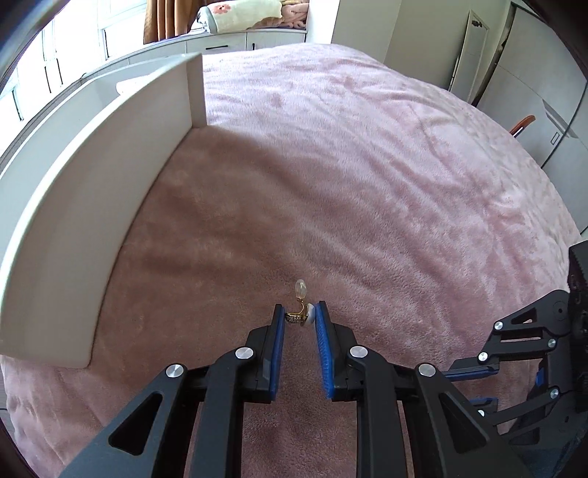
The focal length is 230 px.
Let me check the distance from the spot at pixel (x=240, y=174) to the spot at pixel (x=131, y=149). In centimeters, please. 10.1 cm
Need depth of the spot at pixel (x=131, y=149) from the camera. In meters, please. 0.126 m
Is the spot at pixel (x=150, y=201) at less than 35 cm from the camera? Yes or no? Yes
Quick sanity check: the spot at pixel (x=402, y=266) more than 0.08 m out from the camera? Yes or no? Yes
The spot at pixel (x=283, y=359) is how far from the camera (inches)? 5.1 in
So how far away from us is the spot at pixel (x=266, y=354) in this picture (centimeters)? 8.1 cm
